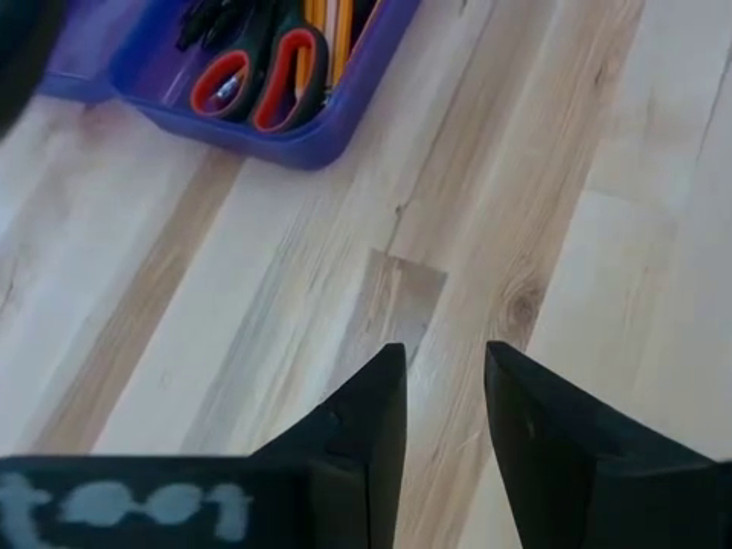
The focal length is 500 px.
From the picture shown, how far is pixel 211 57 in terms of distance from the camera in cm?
30.6

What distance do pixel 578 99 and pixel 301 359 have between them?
18.4cm

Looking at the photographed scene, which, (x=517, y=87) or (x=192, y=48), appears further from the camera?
(x=192, y=48)

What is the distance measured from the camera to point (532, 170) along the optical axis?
231 millimetres

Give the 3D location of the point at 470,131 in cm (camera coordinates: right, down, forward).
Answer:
(5.3, -7.2, 24.7)

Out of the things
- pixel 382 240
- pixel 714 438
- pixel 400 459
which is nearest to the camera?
pixel 400 459

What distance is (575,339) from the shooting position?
201 mm

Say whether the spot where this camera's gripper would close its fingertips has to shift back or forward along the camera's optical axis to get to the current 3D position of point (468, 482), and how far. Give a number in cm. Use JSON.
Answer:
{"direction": "forward", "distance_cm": 8.6}

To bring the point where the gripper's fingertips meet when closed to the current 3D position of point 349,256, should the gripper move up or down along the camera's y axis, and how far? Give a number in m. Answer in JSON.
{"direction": "up", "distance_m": 0.029}

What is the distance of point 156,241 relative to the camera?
27.7 centimetres

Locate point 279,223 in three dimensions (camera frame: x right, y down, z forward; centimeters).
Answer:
(-4.4, -2.6, 26.0)

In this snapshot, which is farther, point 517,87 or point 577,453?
point 517,87

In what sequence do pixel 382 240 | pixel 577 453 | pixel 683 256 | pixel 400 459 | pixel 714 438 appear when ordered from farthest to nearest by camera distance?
1. pixel 382 240
2. pixel 683 256
3. pixel 714 438
4. pixel 400 459
5. pixel 577 453

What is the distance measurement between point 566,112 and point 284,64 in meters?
0.15

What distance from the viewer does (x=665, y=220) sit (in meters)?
0.21

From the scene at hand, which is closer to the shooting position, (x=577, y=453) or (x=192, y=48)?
(x=577, y=453)

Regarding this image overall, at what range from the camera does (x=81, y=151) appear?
0.32m

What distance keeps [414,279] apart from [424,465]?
0.267ft

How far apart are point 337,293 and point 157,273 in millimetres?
102

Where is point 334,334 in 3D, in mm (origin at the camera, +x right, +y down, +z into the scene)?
(-14, 28, 231)

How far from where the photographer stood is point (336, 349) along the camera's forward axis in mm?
229

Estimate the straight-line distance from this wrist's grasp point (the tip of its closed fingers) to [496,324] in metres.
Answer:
0.11

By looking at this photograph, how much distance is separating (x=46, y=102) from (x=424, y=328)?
298mm

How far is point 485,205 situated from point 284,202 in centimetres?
10.4

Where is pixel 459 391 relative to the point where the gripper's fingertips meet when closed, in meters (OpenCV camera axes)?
(0.021, 0.029, 0.099)

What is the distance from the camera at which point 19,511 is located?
0.121 feet

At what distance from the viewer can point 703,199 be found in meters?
0.20
